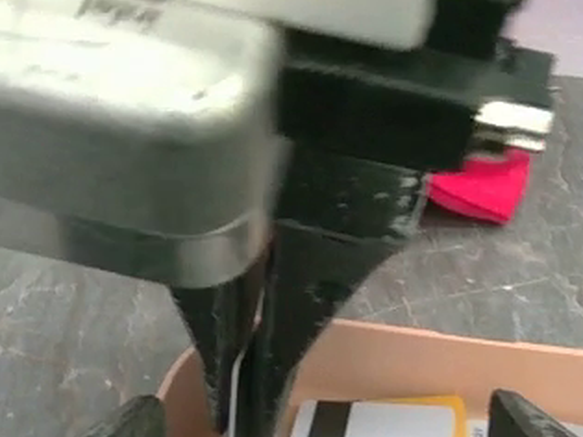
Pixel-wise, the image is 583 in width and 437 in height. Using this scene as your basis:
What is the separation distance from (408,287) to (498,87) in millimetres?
236

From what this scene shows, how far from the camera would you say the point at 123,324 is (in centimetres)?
33.6

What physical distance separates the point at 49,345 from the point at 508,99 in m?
0.258

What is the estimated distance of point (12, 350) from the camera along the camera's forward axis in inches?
12.85

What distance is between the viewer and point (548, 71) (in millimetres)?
126

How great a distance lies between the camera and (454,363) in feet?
0.859

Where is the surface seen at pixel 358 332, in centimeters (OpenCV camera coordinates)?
(2.3, 3.8, 26.6)

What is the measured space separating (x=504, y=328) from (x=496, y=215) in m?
0.067

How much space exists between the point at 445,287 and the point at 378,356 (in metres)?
0.089

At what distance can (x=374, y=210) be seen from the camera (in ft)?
0.392

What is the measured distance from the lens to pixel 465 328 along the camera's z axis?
0.324 m

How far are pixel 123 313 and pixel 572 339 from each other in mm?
187

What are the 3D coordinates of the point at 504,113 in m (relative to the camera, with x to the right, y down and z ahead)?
(0.031, -0.015, 0.116)

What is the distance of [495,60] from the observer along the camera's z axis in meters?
0.120

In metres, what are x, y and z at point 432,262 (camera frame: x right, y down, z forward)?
(0.064, 0.020, 0.361)

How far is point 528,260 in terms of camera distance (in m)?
0.359

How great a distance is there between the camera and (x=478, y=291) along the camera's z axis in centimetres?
34.3
